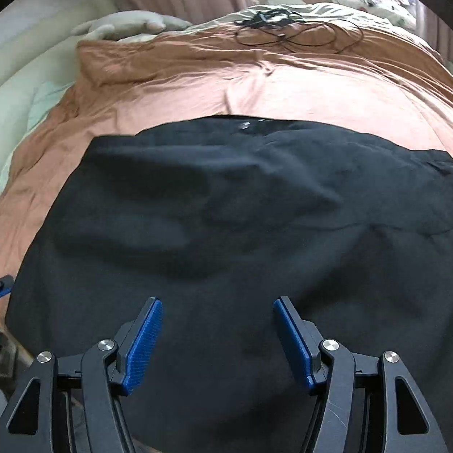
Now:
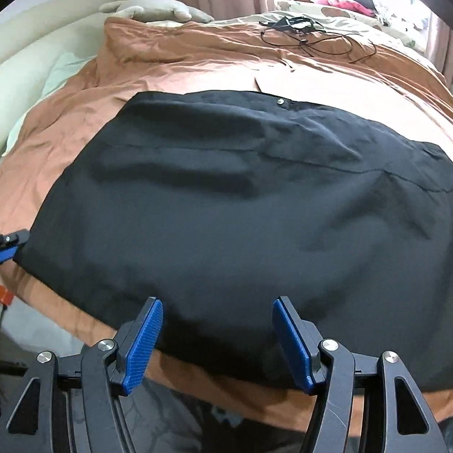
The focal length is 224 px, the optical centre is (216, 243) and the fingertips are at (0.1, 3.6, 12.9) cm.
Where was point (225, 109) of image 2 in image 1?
[173, 154]
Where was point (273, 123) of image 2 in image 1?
[225, 168]
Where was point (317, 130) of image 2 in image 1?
[281, 169]
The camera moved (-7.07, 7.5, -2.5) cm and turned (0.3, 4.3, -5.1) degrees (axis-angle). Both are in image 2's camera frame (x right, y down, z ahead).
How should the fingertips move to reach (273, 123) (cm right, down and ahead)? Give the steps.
Same point in image 1: (225, 168)
Lens distortion: too large to triangulate
Depth: about 24.4 cm
Right of the camera: about 7.1 cm
Down from the camera: about -15.1 cm
From the fingertips = (right, down, depth) - fingertips = (7.1, -15.1, 24.4) - (0.1, 3.6, 12.9) = (7.0, -18.7, 11.5) cm
Would closing now pinch that exact spot? no
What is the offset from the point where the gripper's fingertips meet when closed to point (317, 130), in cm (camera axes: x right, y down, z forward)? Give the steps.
Same point in image 1: (281, 169)
Lens distortion: too large to triangulate
Depth: about 23.3 cm
Right of the camera: about 12.5 cm
Down from the camera: about -14.2 cm
From the fingertips = (right, down, depth) - fingertips = (12.5, -14.2, 23.3) - (0.1, 3.6, 12.9) = (12.4, -17.8, 10.4) cm
Would closing now pinch that exact spot? no
